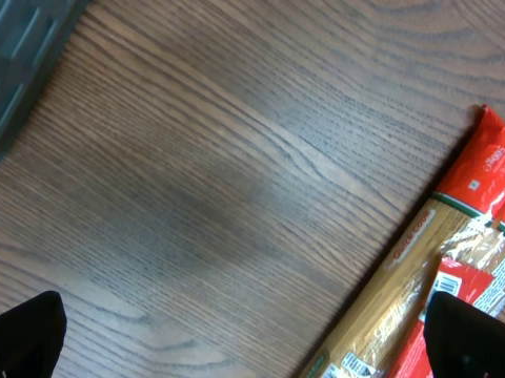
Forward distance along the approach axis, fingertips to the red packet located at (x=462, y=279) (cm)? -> 9.1cm
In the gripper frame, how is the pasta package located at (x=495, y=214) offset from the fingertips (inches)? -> 6.2in right, 1.3in down, 4.4in forward
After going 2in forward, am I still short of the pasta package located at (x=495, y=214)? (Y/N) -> Y
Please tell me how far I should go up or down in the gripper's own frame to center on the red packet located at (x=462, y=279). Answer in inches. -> 2.7in down
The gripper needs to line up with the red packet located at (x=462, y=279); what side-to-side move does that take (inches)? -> 5.4in right
